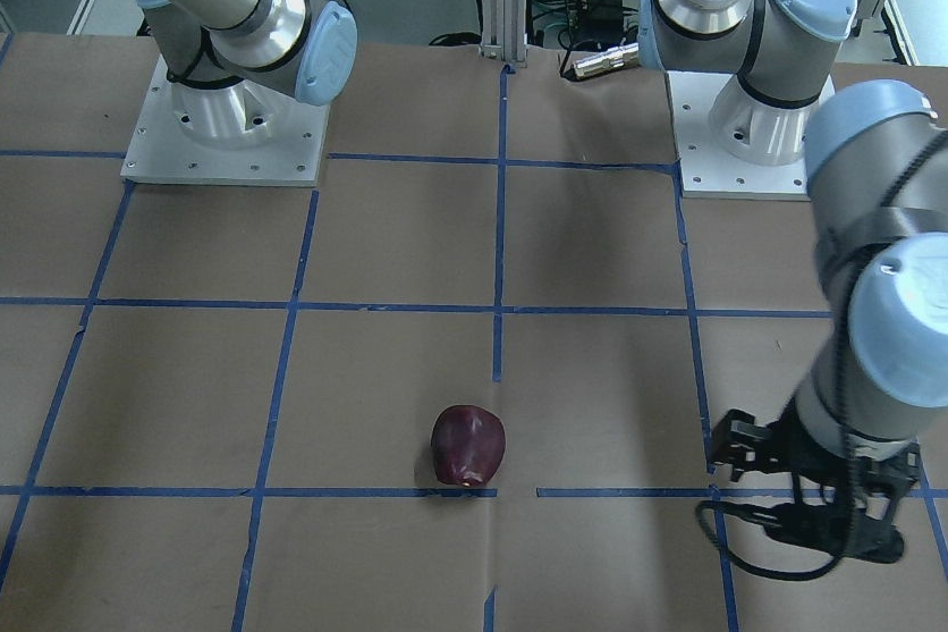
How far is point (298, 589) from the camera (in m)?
0.793
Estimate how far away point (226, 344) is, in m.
0.931
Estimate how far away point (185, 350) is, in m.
0.919
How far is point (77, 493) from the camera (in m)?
0.832
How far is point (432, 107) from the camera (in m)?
1.143
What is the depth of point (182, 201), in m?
1.034
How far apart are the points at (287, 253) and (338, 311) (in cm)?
11.4
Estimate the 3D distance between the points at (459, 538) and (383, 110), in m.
0.643
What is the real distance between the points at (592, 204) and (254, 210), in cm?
44.4
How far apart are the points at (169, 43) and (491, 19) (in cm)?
43.0
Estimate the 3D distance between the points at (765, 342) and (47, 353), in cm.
84.3
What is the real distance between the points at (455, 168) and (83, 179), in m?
0.488
